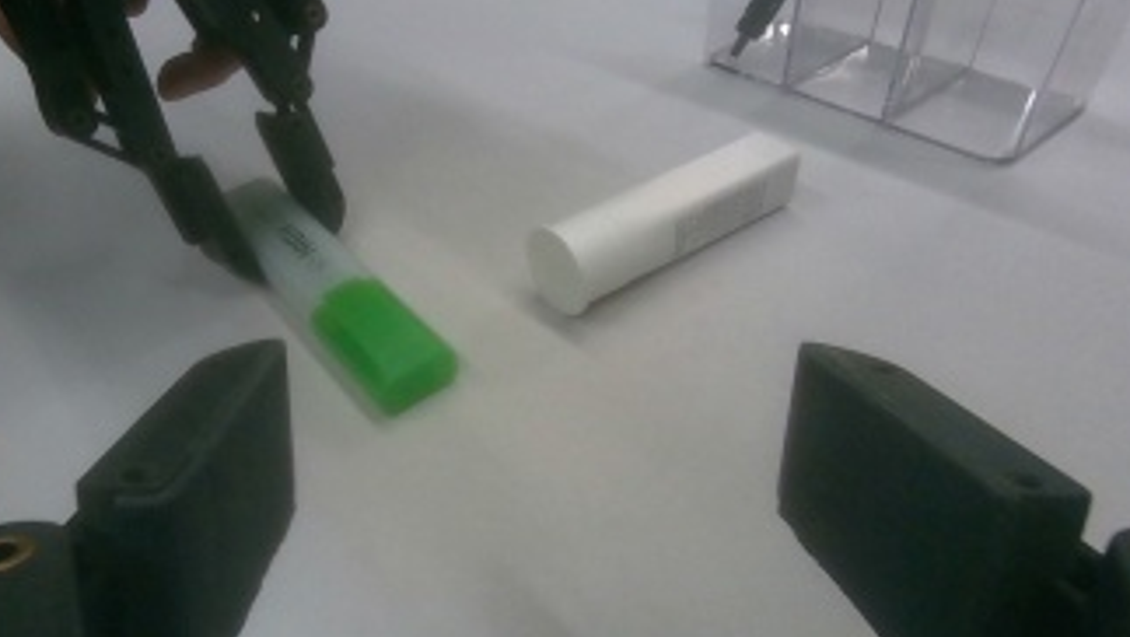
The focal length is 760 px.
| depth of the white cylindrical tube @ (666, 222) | 22 cm |
